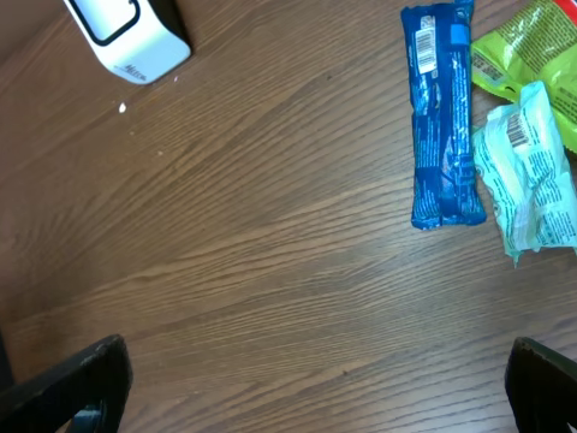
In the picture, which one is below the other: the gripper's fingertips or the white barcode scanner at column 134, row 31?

the gripper's fingertips

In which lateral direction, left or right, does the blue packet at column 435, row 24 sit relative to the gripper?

right

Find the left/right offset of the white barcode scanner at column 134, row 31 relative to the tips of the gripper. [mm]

left by 190 millimeters

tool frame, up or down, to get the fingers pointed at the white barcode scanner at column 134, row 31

up

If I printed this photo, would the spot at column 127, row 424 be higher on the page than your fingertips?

no

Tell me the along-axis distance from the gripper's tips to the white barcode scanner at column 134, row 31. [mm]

around 367 millimeters

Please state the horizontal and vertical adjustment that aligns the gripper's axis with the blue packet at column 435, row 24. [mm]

right by 97 millimeters, up by 81 millimeters

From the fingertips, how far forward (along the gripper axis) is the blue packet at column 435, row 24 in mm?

around 286 millimeters

